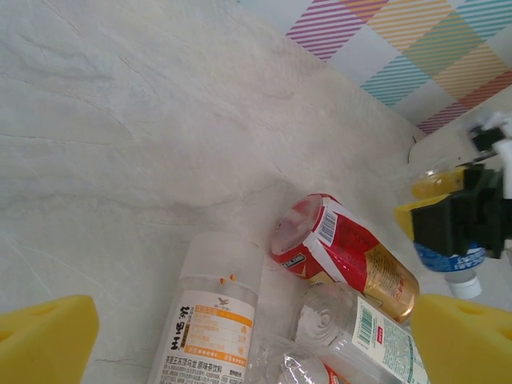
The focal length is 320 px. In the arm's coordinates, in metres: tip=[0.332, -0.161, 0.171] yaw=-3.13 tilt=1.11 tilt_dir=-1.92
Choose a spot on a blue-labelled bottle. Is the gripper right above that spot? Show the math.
Blue-labelled bottle: at (450, 261)
Spot straight below the gripper: (116, 347)
Gap right in the image ~ 0.271 m
Gap up in the image ~ 0.081 m
Image right, in the arm's axes = (cos(yaw), sin(yaw)) = (cos(-3.13), sin(-3.13)) = (-1.000, -0.012)
Image up, in the arm's axes = (-sin(yaw), cos(yaw)) = (0.012, -1.000)
Move = gap right * image right + gap up * image up = 0.271 * (-1.000, -0.012) + 0.081 * (0.012, -1.000) = (-0.270, -0.084) m
New position = tip + move = (0.332, -0.161) + (-0.270, -0.084) = (0.062, -0.245) m
Length of the move = sqrt((-0.270)**2 + (-0.084)**2) = 0.283 m
Lined up (within 0.02 m)? 0.283 >= 0.02, so no
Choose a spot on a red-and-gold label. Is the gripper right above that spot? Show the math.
Red-and-gold label: at (345, 248)
Spot straight below the gripper: (116, 347)
Gap right in the image ~ 0.150 m
Gap up in the image ~ 0.077 m
Image right, in the arm's axes = (cos(yaw), sin(yaw)) = (cos(-3.13), sin(-3.13)) = (-1.000, -0.012)
Image up, in the arm's axes = (-sin(yaw), cos(yaw)) = (0.012, -1.000)
Move = gap right * image right + gap up * image up = 0.150 * (-1.000, -0.012) + 0.077 * (0.012, -1.000) = (-0.149, -0.079) m
New position = tip + move = (0.332, -0.161) + (-0.149, -0.079) = (0.183, -0.240) m
Length of the move = sqrt((-0.149)**2 + (-0.079)**2) = 0.169 m
Lined up (within 0.02 m)? 0.169 >= 0.02, so no
